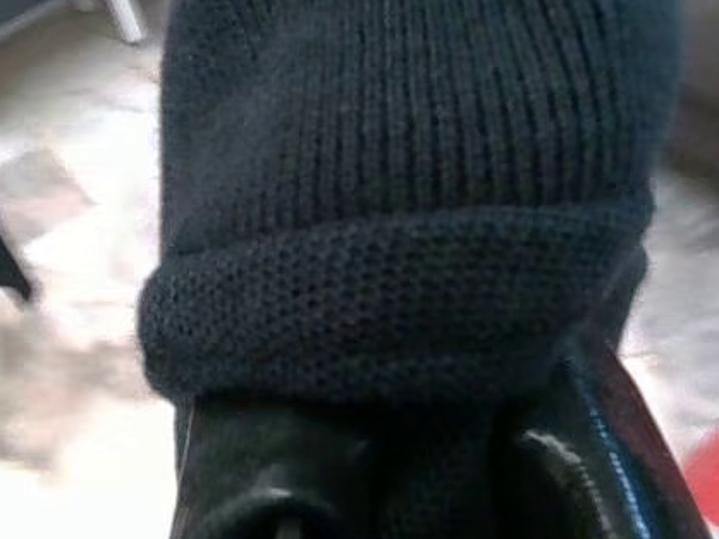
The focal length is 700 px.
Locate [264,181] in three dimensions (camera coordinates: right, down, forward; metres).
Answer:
(-0.008, -0.008, 0.060)

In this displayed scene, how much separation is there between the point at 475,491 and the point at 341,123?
0.109ft

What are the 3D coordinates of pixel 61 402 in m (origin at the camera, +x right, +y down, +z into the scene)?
(-0.416, 0.185, 0.942)

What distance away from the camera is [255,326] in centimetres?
5.6

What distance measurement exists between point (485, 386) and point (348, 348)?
0.48 inches

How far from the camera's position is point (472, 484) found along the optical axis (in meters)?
0.060

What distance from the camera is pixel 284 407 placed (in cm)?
5.7

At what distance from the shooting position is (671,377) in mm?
883

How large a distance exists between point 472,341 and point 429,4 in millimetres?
29

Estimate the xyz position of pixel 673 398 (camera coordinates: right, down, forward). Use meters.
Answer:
(0.374, 0.154, 0.868)

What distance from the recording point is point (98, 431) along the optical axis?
90.9 centimetres

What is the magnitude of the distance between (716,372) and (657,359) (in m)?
0.065

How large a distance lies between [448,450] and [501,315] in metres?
0.013

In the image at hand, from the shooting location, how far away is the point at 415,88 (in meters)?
0.058

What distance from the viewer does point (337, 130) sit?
0.059 meters

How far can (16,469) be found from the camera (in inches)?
34.95

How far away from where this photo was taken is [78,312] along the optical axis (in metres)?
1.039
